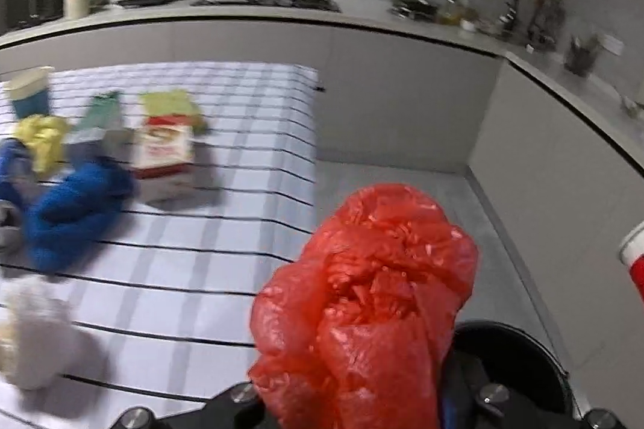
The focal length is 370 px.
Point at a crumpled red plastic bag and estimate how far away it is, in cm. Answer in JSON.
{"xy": [366, 331], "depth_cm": 8.7}
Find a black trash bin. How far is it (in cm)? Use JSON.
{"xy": [523, 361], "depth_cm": 50.0}
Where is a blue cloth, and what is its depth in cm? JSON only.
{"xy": [74, 210], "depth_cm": 21.5}
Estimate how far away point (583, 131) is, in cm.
113.1
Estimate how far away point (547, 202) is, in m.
1.364
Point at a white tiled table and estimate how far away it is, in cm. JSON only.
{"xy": [185, 254], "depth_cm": 24.7}
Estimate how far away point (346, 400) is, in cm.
7.8
